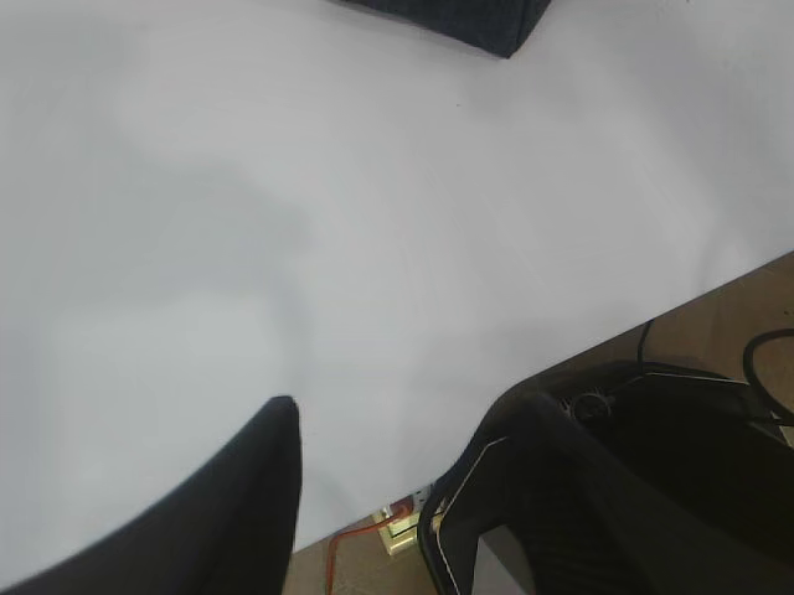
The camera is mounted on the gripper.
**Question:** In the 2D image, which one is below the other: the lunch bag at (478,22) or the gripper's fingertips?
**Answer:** the gripper's fingertips

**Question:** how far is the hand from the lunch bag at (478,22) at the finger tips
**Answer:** 10.9 inches

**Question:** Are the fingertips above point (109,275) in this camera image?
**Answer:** no

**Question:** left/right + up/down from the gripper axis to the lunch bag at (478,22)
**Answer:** right by 1.6 inches, up by 3.2 inches

